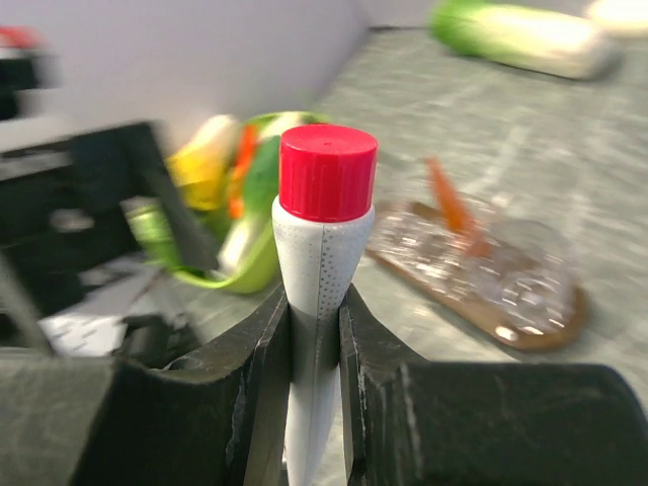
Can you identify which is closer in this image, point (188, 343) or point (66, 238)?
point (66, 238)

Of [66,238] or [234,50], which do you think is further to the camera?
[234,50]

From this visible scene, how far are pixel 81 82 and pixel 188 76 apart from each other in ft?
0.581

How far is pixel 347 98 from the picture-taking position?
82.0 centimetres

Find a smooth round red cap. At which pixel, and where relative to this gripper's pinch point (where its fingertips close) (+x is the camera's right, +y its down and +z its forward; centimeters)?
[327, 171], offset (0.4, -3.5, -5.5)

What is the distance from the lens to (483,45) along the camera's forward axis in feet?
2.015

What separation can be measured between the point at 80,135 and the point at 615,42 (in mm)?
607

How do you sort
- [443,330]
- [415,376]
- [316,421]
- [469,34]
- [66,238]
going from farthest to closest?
[469,34], [443,330], [66,238], [316,421], [415,376]

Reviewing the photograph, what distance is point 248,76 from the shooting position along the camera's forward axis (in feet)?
2.640

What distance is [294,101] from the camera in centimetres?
88.6

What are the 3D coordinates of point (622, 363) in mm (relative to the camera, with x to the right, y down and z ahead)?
(265, 112, 359)

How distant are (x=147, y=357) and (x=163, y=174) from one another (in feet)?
1.174

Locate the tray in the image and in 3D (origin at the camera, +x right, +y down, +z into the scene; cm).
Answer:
(521,337), at (18.8, 9.5, 39.0)

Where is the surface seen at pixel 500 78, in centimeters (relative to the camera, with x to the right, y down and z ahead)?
(26.6, -25.5, 62.0)

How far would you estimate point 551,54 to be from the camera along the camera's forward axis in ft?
1.726

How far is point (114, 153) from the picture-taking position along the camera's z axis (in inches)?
10.17

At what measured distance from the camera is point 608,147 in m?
0.470

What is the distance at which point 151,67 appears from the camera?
2.279 ft

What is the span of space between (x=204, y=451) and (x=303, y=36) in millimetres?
920
